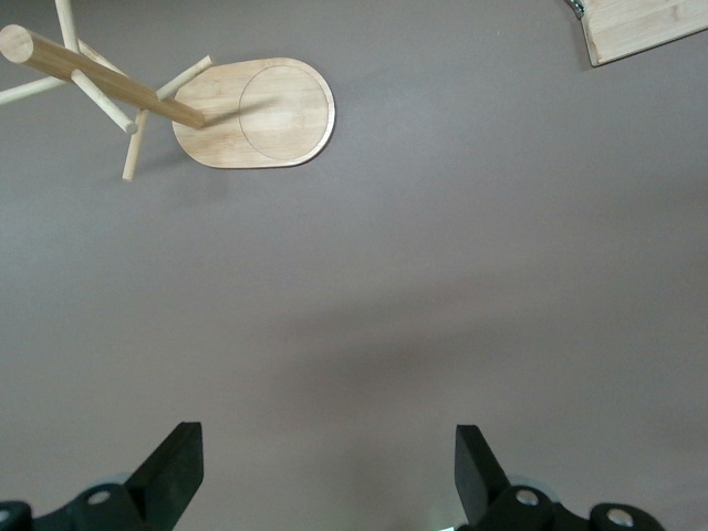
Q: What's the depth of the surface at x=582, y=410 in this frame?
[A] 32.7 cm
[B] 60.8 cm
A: B
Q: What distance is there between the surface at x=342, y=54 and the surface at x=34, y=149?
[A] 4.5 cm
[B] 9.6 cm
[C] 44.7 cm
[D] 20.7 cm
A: C
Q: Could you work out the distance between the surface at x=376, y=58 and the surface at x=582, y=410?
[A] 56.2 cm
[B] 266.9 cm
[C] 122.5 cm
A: A
